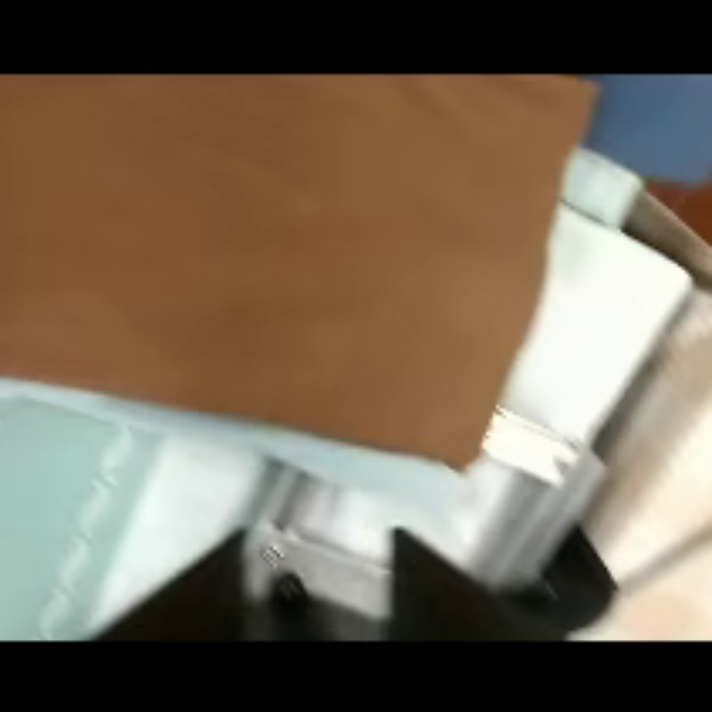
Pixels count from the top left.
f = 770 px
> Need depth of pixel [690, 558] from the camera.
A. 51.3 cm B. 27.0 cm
A.
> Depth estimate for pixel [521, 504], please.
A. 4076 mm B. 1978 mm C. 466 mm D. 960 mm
C.
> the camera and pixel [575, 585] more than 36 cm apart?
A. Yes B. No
A.
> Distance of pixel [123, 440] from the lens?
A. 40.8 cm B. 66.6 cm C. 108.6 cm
A.
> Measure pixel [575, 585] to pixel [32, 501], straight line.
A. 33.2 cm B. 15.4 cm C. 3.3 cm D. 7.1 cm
A.
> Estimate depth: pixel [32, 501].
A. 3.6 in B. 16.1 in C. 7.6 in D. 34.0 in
B.
